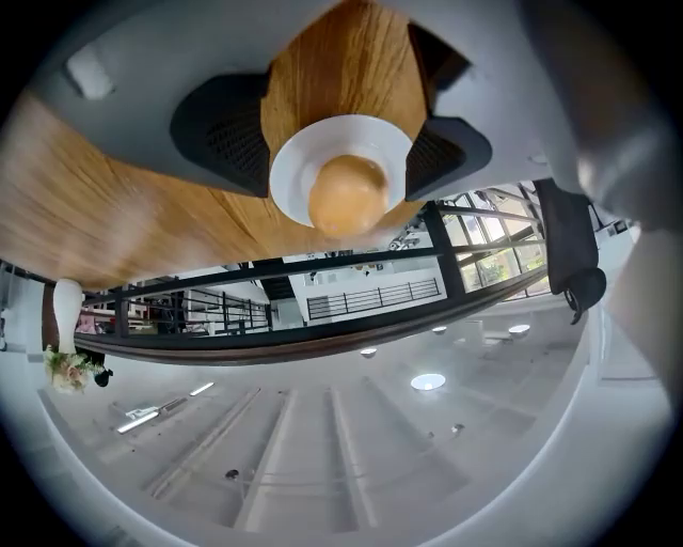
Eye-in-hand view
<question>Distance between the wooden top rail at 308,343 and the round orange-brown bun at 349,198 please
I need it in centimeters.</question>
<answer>About 34.7 cm</answer>
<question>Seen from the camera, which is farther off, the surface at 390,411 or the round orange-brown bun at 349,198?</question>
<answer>The surface at 390,411</answer>
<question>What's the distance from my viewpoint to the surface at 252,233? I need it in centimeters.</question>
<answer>About 22.7 cm</answer>
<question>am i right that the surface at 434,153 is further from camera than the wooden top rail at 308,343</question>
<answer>No</answer>
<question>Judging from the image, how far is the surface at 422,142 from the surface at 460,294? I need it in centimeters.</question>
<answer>About 57.3 cm</answer>
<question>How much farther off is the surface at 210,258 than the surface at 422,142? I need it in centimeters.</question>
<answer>About 20.7 cm</answer>
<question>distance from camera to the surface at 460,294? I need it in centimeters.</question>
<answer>About 47.5 cm</answer>
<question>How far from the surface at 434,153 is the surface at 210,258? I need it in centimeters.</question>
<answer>About 36.8 cm</answer>
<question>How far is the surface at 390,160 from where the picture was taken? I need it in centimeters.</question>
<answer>About 13.6 cm</answer>
